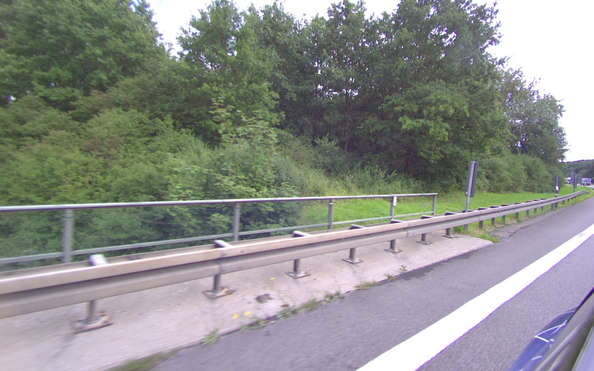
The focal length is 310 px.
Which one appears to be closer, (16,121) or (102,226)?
(102,226)

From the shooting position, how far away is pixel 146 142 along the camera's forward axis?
1451 centimetres

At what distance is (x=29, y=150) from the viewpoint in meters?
12.6

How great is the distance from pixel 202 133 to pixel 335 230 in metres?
10.8

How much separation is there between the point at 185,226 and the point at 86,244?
4286 millimetres

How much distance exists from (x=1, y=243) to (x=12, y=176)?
2961 millimetres

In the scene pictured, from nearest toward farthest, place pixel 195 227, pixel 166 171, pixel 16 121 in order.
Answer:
pixel 195 227 → pixel 166 171 → pixel 16 121

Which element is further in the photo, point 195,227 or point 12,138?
point 12,138

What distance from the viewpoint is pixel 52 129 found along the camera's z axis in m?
14.8

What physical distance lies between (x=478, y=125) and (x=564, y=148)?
40.9m

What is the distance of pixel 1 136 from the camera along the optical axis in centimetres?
1663

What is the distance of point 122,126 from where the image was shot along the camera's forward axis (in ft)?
42.1

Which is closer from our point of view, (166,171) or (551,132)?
(166,171)

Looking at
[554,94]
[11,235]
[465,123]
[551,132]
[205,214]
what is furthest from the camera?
[554,94]

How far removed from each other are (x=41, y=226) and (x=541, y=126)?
63011 mm

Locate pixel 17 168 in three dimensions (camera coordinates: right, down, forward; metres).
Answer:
(-9.63, -0.56, 10.67)

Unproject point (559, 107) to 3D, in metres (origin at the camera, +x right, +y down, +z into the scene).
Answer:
(45.27, -12.95, 54.69)

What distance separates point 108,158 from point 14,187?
10.3 feet

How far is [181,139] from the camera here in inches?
516

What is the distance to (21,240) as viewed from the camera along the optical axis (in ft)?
31.2

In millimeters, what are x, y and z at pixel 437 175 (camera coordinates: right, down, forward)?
(10852, -746, 24562)

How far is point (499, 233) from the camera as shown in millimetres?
9535

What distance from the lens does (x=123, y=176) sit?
10.1 meters
